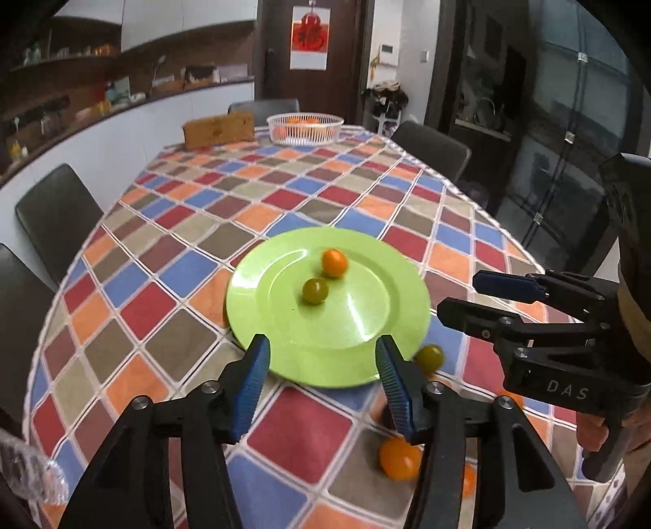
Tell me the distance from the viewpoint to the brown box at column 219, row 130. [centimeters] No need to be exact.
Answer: 69 cm
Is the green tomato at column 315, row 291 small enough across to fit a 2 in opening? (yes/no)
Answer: yes
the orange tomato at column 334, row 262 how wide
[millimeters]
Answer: 31 mm
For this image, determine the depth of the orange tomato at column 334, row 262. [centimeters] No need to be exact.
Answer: 28 cm
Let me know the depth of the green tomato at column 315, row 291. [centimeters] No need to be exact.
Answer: 26 cm
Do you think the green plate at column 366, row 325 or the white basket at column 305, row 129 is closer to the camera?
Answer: the green plate
